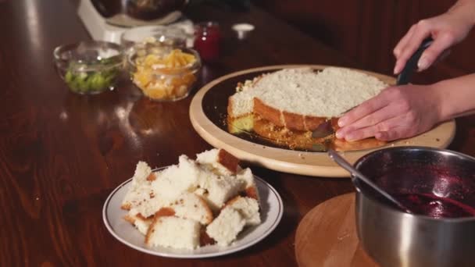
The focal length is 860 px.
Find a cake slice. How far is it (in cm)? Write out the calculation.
Position in the image: (302, 97)
Edges: (227, 108), (387, 84)
Size in pixels = √((387 − 227)² + (108 − 84)²) = 162 px
Real size ≈ 23.7 cm
Depth = focal length × real size / size in pixels = 860 × 23.7 / 162 = 125.8 cm
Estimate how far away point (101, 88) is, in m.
1.36
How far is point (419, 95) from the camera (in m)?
1.13
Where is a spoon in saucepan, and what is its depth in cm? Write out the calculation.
Position in the image: (363, 179)
Edges: (328, 152), (411, 213)
Size in pixels = √((411 − 328)² + (213 − 152)²) = 103 px
Real size ≈ 10.8 cm
Depth = focal length × real size / size in pixels = 860 × 10.8 / 103 = 90.2 cm
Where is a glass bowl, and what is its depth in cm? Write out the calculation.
Position in the image: (163, 70)
Edges: (127, 62), (197, 77)
Size in pixels = √((197 − 127)² + (77 − 62)²) = 72 px
Real size ≈ 11.0 cm
Depth = focal length × real size / size in pixels = 860 × 11.0 / 72 = 131.4 cm
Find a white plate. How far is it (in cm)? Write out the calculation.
Position in the image: (201, 252)
Edges: (107, 227), (279, 221)
Size in pixels = √((279 − 107)² + (227 − 221)²) = 172 px
Real size ≈ 18.8 cm
Depth = focal length × real size / size in pixels = 860 × 18.8 / 172 = 94.0 cm
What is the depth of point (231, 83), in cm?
134.2
